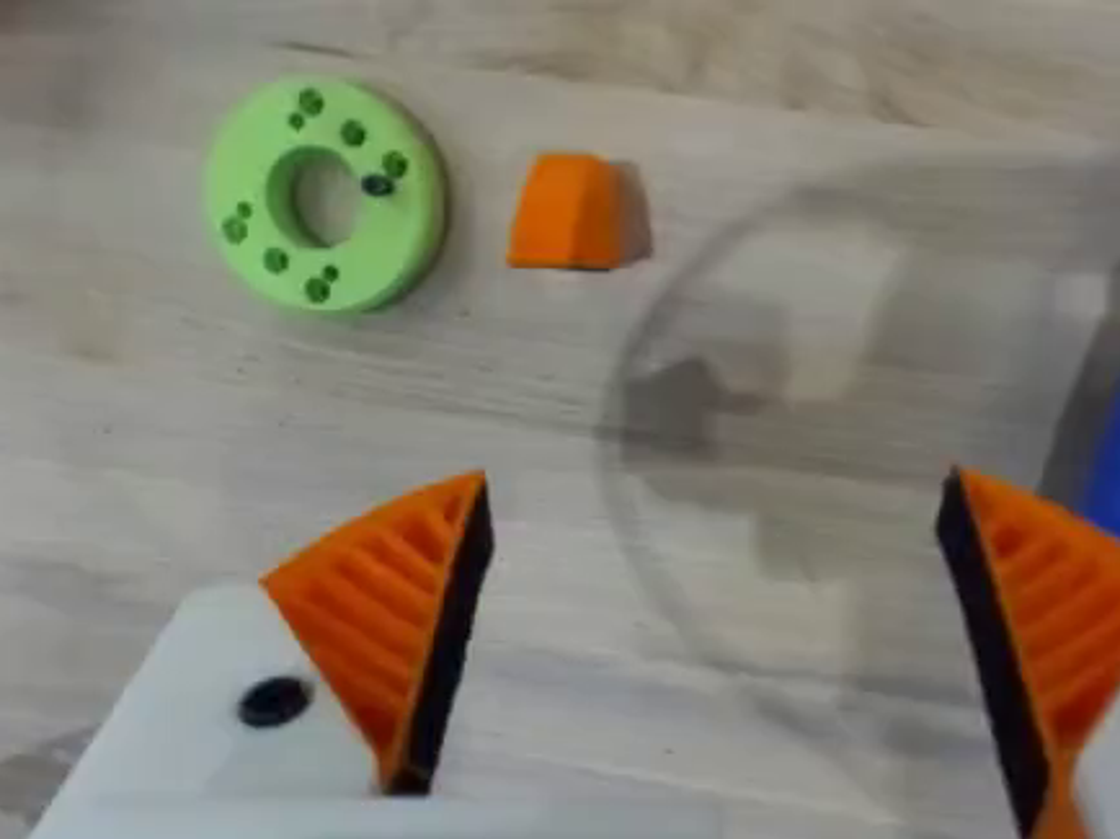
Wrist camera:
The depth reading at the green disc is 35.1 cm.
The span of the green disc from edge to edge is 9.1 cm.
